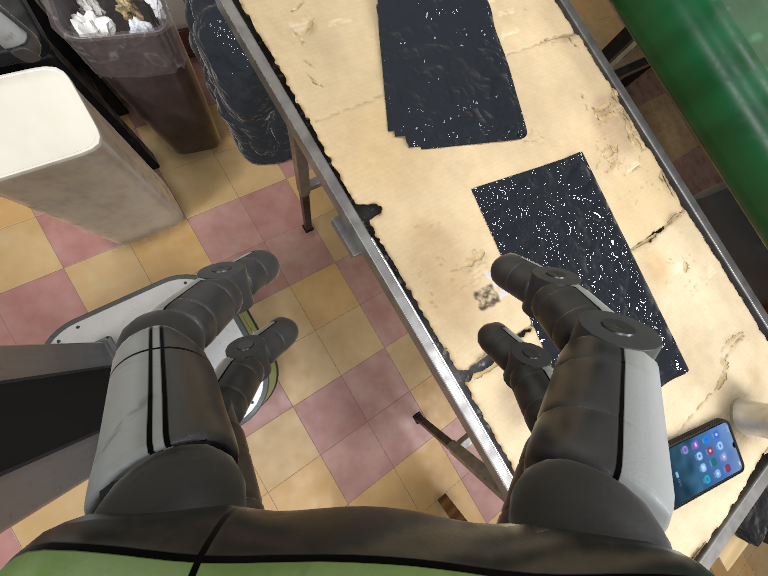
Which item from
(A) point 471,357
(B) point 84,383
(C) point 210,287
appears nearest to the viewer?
(C) point 210,287

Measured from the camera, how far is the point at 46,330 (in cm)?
89.2

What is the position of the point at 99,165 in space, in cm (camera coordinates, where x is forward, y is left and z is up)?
(65.7, 67.1, 28.9)

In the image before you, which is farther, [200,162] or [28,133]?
[200,162]

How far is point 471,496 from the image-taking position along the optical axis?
110.1 centimetres

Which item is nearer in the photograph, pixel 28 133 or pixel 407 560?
pixel 407 560

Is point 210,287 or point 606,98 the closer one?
point 210,287

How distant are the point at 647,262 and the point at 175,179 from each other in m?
1.404

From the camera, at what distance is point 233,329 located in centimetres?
78.5

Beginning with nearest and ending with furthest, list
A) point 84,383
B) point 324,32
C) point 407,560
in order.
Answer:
1. point 407,560
2. point 324,32
3. point 84,383

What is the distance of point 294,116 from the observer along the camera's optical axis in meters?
0.363

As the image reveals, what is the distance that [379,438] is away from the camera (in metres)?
1.061

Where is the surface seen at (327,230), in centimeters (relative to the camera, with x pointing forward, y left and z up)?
(114.8, 23.3, 23.7)

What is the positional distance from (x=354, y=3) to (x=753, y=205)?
2.279ft

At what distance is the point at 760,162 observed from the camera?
1.361 ft

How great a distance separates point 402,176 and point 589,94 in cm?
40.1

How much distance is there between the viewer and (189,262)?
3.329 feet

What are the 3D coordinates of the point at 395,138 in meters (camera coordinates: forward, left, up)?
(0.390, -0.016, 0.209)

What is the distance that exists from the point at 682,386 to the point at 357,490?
3.274 feet

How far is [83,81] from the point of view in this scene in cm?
72.0

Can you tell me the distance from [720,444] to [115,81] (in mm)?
1476

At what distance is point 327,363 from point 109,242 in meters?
0.870

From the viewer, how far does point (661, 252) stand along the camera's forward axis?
467 mm
